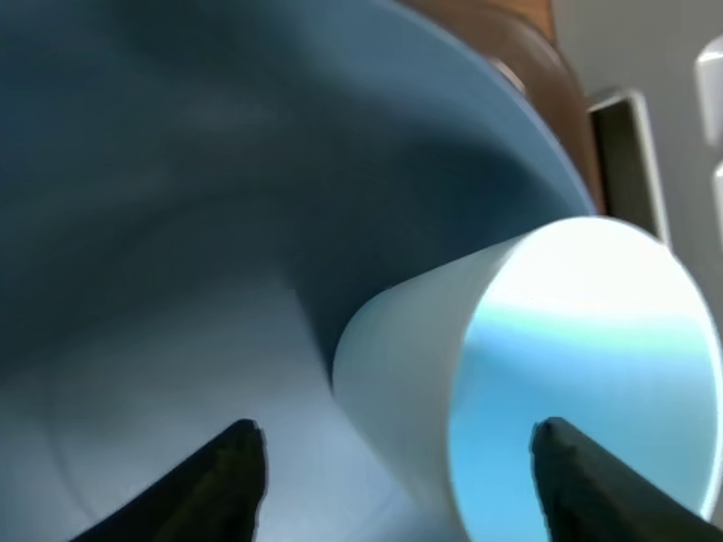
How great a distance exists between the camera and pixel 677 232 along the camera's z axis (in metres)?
0.176

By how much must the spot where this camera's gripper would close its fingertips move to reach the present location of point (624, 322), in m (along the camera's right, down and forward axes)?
(0.058, -0.021, 0.019)

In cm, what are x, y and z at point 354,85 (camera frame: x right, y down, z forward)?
(-0.2, -5.5, 14.4)

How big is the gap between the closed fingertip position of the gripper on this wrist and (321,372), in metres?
0.067

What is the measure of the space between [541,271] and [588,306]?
0.047ft

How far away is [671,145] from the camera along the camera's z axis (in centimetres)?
17.5

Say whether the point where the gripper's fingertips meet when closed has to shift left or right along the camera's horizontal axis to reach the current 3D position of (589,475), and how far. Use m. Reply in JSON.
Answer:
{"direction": "right", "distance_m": 0.027}

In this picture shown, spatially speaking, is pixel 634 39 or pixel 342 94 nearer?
pixel 342 94

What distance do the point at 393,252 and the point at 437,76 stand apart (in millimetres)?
59

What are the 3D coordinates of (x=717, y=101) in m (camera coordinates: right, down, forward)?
(0.126, -0.060, 0.164)

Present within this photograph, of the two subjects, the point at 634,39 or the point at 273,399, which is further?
the point at 634,39

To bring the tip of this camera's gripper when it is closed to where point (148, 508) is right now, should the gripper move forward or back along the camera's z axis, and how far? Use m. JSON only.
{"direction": "back", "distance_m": 0.032}

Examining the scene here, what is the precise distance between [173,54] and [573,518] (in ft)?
0.431

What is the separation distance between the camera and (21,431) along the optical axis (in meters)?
0.126

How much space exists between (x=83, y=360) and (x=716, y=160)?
0.210 metres

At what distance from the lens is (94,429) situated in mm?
134

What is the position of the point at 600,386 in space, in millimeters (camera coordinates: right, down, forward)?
(62, 30, 122)

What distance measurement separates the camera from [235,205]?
0.152 m

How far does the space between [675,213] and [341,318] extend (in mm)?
131

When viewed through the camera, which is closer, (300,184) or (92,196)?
(92,196)

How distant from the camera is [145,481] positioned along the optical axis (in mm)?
138

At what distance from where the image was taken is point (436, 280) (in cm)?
11.1

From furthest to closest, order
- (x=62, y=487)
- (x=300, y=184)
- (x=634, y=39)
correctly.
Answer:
(x=634, y=39) → (x=300, y=184) → (x=62, y=487)

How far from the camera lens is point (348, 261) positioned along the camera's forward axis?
6.48 inches

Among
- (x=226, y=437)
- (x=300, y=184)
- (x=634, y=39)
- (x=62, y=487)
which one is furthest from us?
(x=634, y=39)

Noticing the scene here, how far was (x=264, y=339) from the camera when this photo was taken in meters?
0.153

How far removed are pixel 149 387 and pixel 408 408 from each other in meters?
0.083
